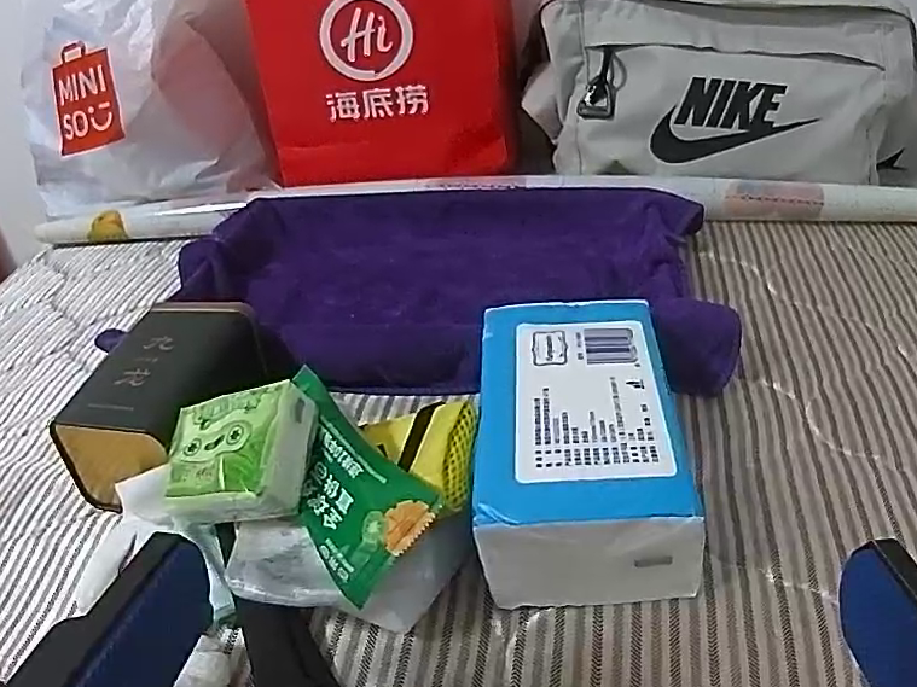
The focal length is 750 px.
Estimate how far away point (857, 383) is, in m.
0.41
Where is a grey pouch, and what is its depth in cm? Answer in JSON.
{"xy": [667, 81], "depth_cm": 58.2}
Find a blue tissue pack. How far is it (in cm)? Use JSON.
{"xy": [586, 511], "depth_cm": 27.1}
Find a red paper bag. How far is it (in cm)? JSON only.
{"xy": [378, 10], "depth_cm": 59.0}
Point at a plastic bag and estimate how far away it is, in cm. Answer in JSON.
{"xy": [137, 114], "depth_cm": 58.6}
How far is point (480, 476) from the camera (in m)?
0.29
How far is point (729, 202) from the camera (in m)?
0.58
